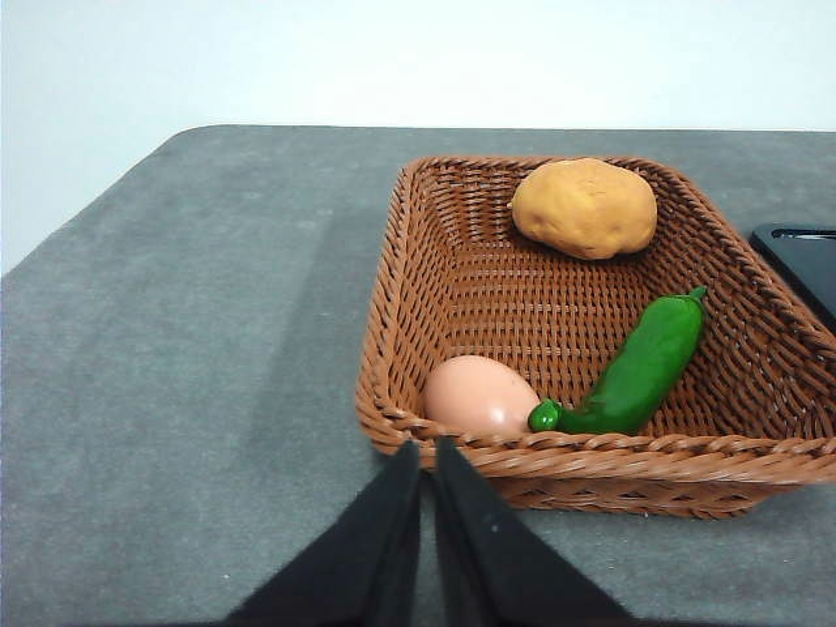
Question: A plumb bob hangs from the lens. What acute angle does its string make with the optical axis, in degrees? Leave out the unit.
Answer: 56

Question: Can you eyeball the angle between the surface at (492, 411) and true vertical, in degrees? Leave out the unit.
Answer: 73

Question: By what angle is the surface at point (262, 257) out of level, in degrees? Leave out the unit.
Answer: 0

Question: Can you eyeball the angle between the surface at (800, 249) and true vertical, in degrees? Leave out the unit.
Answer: 87

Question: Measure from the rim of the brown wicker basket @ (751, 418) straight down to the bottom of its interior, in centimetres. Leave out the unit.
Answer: 5

